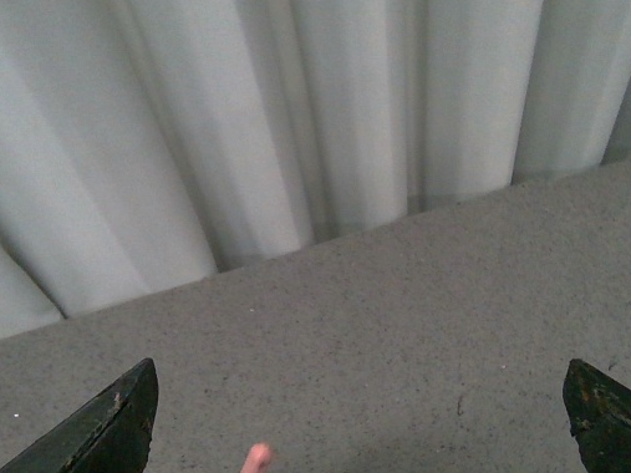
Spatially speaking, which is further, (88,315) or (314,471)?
(88,315)

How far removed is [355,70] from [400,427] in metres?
0.309

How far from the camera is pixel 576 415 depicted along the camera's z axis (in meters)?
0.095

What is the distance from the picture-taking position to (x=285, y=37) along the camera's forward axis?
0.432 metres

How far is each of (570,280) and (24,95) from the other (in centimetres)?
47.7

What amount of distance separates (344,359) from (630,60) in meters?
0.410

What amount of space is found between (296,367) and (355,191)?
21.6cm

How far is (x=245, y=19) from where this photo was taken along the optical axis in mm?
375

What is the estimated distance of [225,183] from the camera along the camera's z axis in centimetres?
49.2

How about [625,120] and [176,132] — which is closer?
[176,132]

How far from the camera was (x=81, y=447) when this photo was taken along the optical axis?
0.071 metres

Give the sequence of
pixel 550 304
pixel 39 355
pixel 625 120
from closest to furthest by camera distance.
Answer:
pixel 550 304
pixel 39 355
pixel 625 120

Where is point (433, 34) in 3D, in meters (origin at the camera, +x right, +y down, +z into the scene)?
(0.112, -0.192, 0.481)

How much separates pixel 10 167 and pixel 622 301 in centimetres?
53.5

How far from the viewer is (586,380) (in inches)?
3.63

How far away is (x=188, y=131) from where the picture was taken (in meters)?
0.457

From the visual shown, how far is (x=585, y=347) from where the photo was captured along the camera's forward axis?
406 millimetres

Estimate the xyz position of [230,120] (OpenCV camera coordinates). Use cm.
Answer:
(-7.4, -10.1, 43.7)

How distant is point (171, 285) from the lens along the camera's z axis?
517 mm

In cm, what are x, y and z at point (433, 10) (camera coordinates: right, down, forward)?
(10.9, -20.8, 46.6)

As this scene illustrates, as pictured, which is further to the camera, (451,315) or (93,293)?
(93,293)

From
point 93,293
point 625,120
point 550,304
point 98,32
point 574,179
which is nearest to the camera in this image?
point 98,32

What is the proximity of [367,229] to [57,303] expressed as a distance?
35.1 cm
